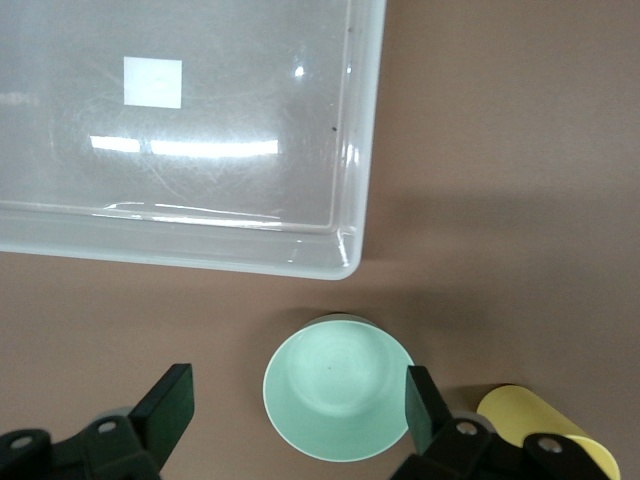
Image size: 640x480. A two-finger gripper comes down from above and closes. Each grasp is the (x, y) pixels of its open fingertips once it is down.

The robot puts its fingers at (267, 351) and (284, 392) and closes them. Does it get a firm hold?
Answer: No

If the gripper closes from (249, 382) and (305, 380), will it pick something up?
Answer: Yes

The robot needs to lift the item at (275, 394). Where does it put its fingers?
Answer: [[255, 373], [295, 373]]

